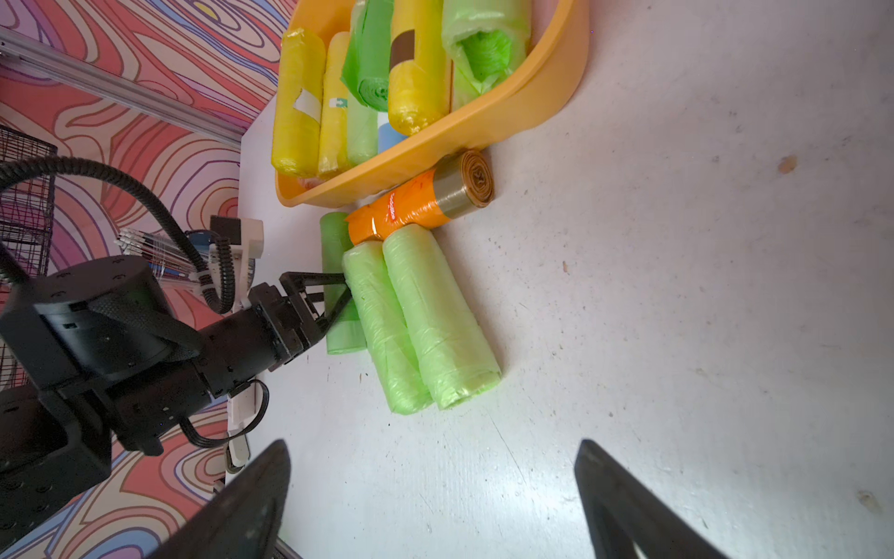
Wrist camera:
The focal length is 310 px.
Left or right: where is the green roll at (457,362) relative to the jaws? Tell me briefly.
For the green roll at (457,362), it's right.

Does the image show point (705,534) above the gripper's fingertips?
No.

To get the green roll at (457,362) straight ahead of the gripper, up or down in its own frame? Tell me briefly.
Go down.

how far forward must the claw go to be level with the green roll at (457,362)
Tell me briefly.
0.109 m in the pointing direction.

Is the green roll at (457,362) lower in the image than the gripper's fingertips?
No.

